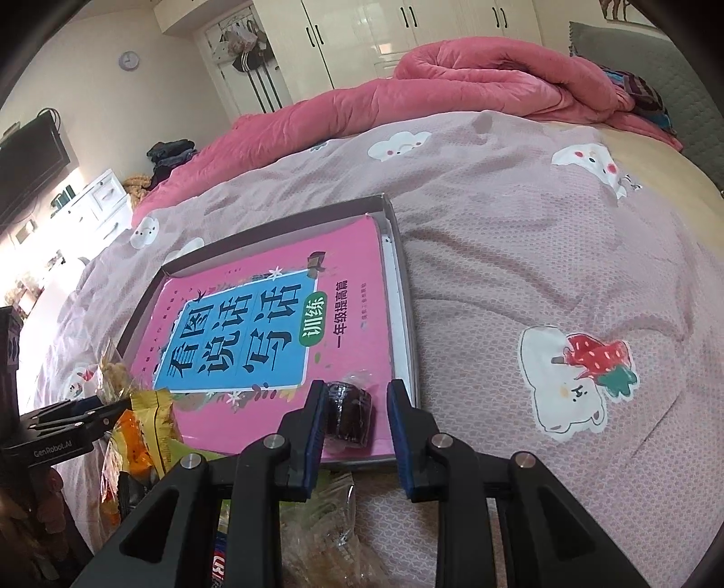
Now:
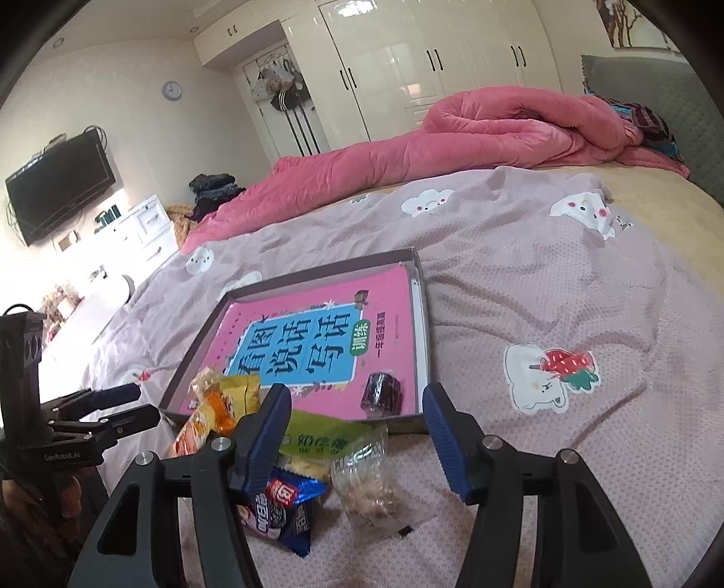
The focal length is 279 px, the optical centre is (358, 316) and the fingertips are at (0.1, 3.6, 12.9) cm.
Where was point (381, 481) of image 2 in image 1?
[349, 565]
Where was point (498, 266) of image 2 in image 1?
[500, 218]
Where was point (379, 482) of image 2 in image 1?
[346, 567]
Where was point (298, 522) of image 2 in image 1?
out of view
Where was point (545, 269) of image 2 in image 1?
[558, 226]
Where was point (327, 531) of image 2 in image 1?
out of view
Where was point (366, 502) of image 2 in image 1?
out of view
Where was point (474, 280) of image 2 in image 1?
[469, 236]
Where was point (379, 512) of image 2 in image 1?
out of view
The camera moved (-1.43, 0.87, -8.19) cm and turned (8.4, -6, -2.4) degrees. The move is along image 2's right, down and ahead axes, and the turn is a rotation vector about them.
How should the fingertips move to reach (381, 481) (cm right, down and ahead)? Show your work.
In image 1: (349, 565)
Lens distortion: too large to triangulate
Estimated depth ≈ 14.5 cm
Right of the camera ≈ 1.3 cm
Down from the camera ≈ 9.9 cm
From the fingertips = (right, down, depth) − fingertips = (1.3, 9.9, 14.5) − (0.1, 3.6, 12.9) = (1.2, 6.3, 1.6) cm
If I closed now, would that point be between the fingertips? no
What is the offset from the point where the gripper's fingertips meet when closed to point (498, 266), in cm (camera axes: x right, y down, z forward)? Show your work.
In image 1: (500, 218)
Lens distortion: significant, but it mostly cancels in the depth
With the camera's turn undone = (500, 218) rotated by (-8.4, 6, 2.4) degrees = (536, 264)
Shift in x = 536 − 498 = 38 px
Pixels from centre = 536 − 358 = 178 px
Depth = (focal length × move right − pixels from centre × move ahead) / shift = (279 × (-1.43) − 178 × (-8.19)) / 38 = (-398.97 − (-1457.82)) / 38 = 1058.85 / 38 = 27.9 cm
Right of the camera ≈ 15.6 cm
Down from the camera ≈ -5.6 cm
From the fingertips = (right, down, depth) − fingertips = (15.6, -5.6, 27.9) − (0.1, 3.6, 12.9) = (15.5, -9.2, 15.0) cm
If I closed now, would that point be between the fingertips? no
